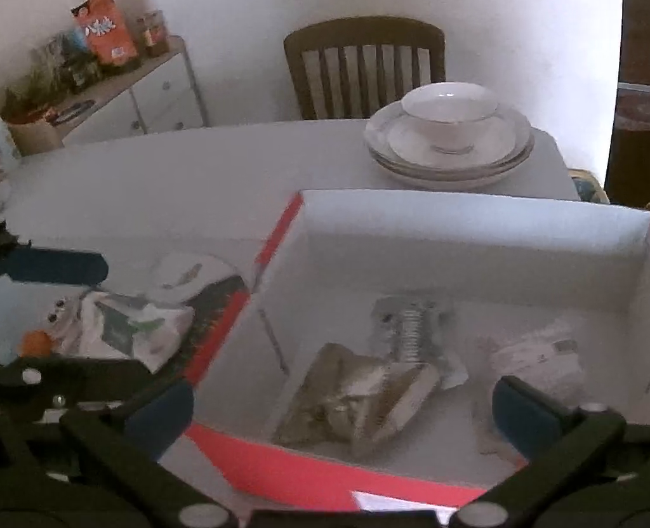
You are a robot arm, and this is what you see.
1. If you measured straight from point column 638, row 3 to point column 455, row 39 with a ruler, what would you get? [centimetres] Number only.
192.8
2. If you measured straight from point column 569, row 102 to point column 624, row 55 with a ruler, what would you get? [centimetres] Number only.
174.8
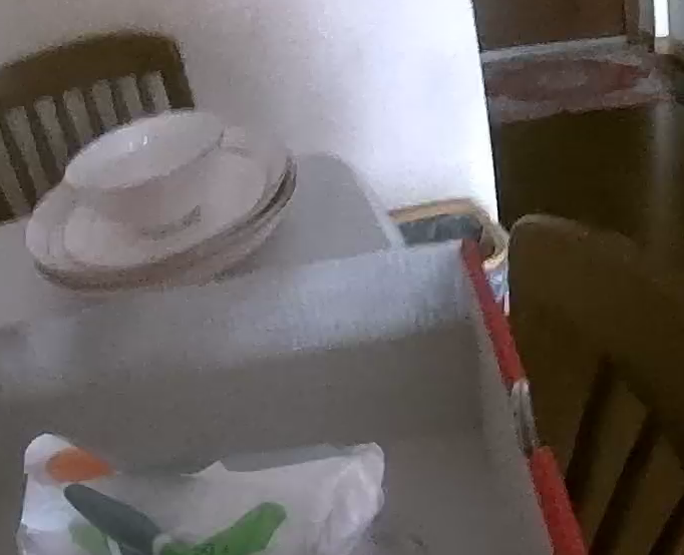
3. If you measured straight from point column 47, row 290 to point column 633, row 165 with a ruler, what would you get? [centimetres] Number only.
194.1
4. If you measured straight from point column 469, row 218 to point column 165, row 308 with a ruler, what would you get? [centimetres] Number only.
115.3
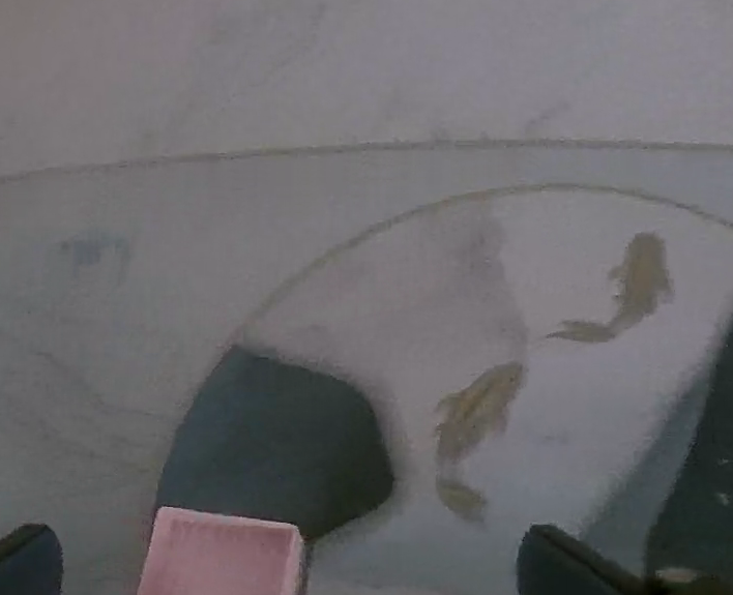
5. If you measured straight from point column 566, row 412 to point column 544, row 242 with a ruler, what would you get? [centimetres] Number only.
6.2
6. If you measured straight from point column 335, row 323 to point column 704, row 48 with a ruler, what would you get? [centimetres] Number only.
19.9
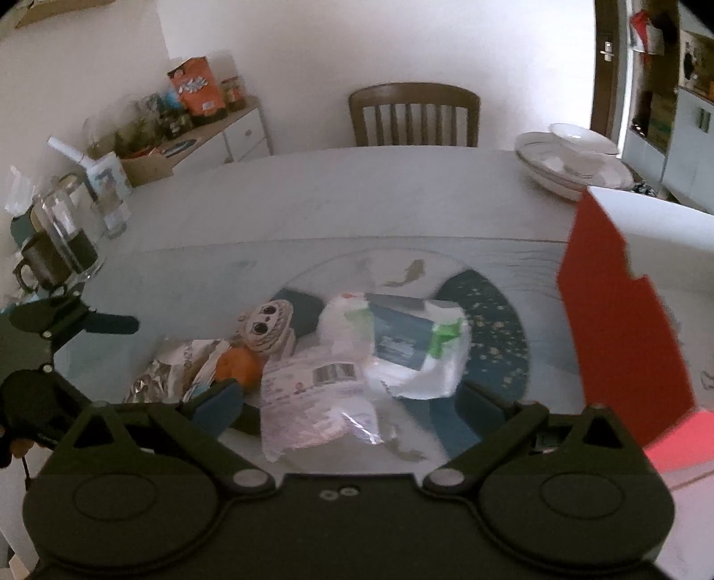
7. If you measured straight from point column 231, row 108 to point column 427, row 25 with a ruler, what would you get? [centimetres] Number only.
76.4
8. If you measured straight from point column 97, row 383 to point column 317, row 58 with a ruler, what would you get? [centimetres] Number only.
118.4
